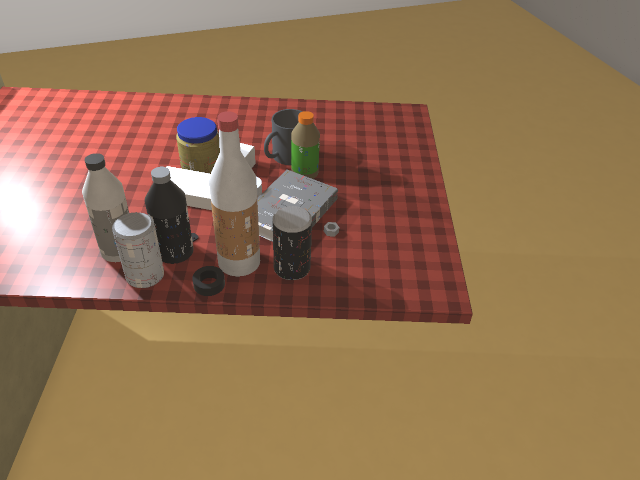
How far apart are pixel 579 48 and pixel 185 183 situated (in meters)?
3.319

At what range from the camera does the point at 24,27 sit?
3327 mm

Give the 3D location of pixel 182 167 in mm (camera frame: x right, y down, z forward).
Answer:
(-292, -154, 1258)

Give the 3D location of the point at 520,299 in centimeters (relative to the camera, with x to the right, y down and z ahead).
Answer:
(72.5, 21.5, 214.0)

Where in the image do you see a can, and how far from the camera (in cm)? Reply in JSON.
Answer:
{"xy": [138, 249], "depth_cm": 95.5}

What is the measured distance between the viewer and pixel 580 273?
2.248 m

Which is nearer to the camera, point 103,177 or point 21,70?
point 103,177

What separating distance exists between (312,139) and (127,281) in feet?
1.489

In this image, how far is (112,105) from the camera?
4.760 ft

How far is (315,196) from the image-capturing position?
1.176 m

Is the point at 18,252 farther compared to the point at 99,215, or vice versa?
the point at 18,252

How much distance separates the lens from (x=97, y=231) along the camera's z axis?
3.339ft

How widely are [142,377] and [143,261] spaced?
3.248ft

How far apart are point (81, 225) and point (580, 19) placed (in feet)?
11.602

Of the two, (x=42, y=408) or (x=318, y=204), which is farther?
(x=42, y=408)

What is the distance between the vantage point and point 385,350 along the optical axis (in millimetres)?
1954

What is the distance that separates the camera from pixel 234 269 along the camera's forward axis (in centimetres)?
103.7

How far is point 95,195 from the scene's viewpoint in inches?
37.95
